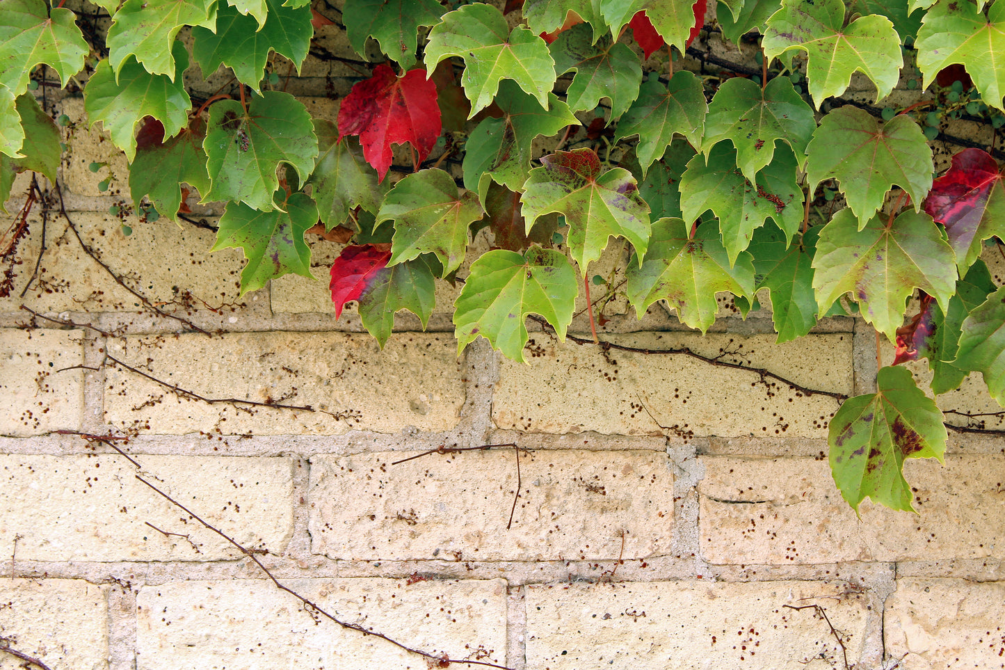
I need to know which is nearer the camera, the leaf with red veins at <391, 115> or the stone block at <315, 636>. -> The leaf with red veins.
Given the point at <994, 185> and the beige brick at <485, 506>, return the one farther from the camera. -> The beige brick at <485, 506>.
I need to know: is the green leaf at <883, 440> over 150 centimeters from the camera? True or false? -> False.
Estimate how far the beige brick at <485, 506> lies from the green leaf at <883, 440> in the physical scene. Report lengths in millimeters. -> 316 millimeters.
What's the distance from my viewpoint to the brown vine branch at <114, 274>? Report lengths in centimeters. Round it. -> 68 centimeters.
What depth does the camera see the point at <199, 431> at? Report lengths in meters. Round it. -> 0.69 meters.
